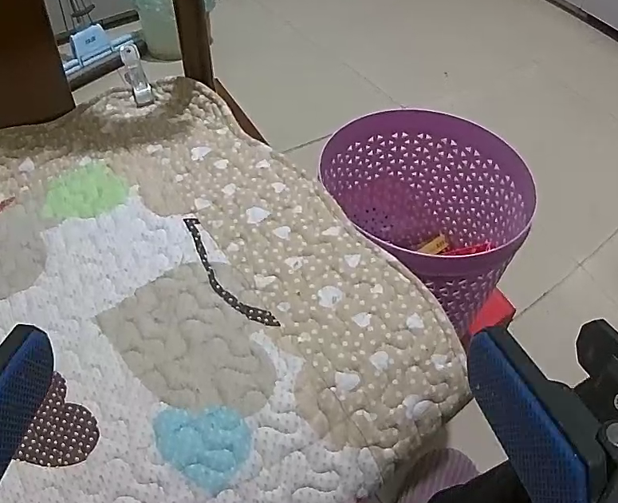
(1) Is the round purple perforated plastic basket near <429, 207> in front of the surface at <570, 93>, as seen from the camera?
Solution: yes
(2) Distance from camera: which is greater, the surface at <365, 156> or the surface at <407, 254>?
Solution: the surface at <365, 156>
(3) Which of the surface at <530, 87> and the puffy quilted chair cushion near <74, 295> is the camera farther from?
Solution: the surface at <530, 87>
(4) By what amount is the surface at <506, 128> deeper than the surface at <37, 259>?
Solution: 83 cm
